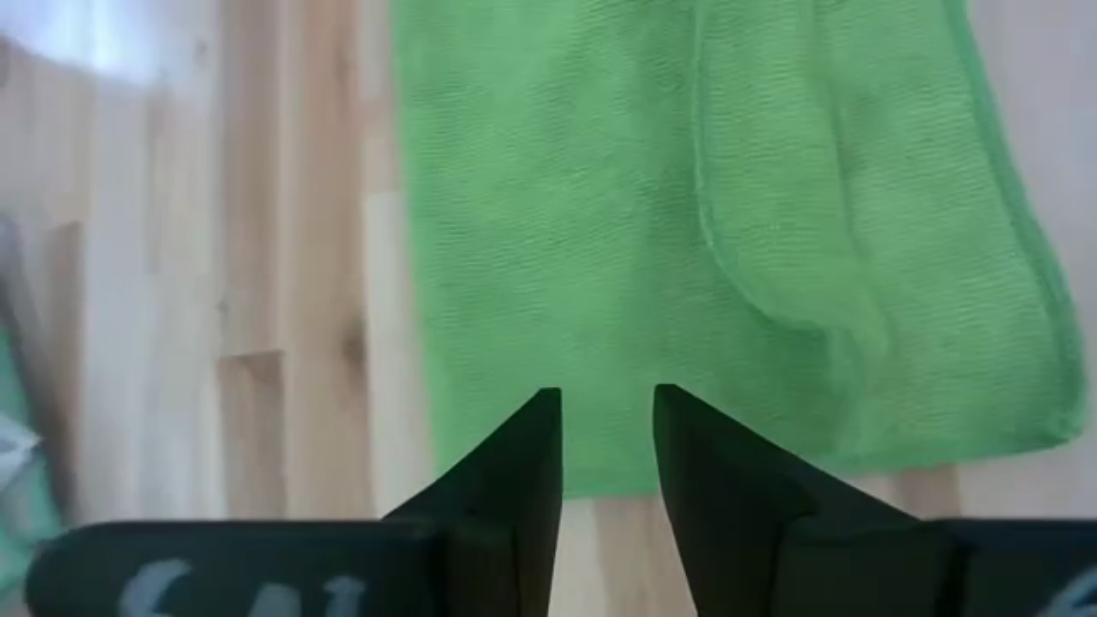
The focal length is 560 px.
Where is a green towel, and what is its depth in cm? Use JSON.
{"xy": [722, 216], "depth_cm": 18.2}
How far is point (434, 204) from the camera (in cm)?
21.9
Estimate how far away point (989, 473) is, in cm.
15.1
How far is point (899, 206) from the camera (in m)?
0.166
